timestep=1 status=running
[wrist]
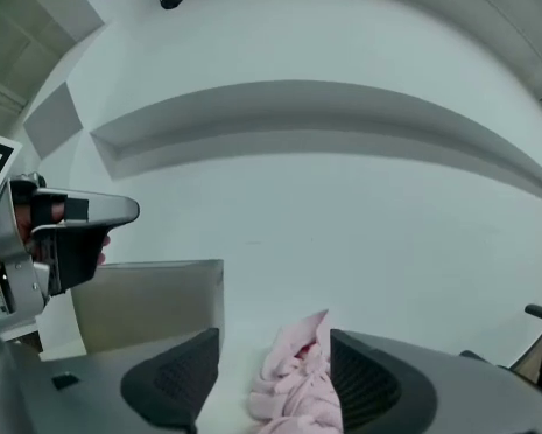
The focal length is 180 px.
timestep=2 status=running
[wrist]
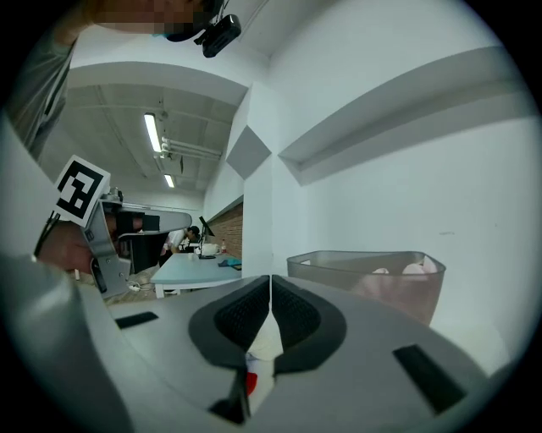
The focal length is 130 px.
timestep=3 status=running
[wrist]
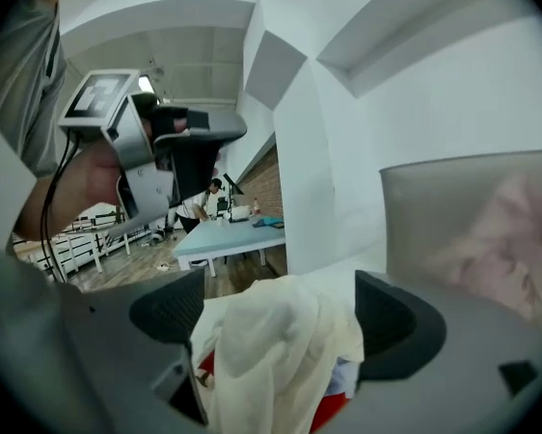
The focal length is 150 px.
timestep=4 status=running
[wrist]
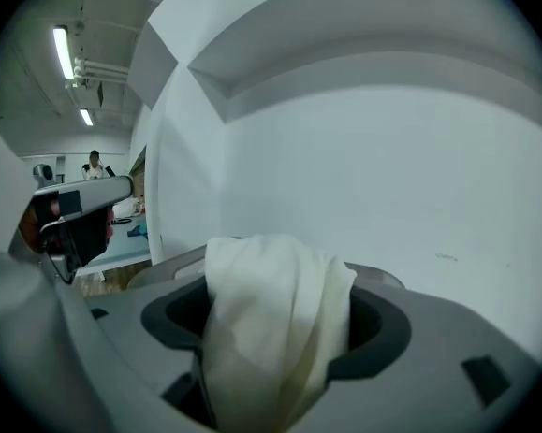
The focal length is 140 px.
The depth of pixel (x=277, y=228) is 33.1 cm.
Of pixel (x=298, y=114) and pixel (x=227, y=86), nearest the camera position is pixel (x=298, y=114).
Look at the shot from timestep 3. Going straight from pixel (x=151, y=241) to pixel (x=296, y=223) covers 452.1 cm.
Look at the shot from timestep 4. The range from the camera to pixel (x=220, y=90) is 35.3 cm.
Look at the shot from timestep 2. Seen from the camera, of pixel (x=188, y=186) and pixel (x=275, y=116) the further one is pixel (x=188, y=186).
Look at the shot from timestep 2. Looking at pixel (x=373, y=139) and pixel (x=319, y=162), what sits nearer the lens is pixel (x=373, y=139).
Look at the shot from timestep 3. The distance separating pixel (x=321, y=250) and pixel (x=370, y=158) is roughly 37.5 cm.
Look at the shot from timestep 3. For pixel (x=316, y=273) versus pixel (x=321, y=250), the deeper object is pixel (x=321, y=250).
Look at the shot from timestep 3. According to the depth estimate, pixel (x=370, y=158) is 43.0 cm from the camera.
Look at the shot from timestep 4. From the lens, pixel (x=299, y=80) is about 23.8 cm away.
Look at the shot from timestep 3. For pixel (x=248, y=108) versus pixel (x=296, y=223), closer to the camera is pixel (x=296, y=223).
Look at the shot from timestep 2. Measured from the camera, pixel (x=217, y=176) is 254.2 cm away.
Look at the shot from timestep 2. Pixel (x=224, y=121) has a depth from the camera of 192.5 cm.
